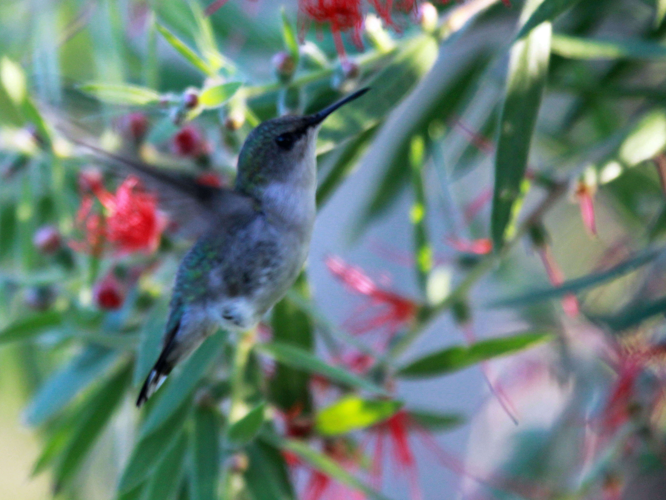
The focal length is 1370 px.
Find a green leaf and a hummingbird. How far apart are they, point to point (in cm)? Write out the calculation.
Green leaf: at (519, 120), depth ≈ 28.9 cm
Hummingbird: at (236, 233), depth ≈ 31.7 cm
Difference across the image ≈ 6.5 cm
Depth difference = 31.7 - 28.9 = 2.8 cm
Straight-line distance = √(difference across the image² + depth difference²) = √(6.5² + 2.8²) = 7.1 cm
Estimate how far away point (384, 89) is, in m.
0.293
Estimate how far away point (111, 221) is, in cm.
34.6
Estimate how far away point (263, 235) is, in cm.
31.0
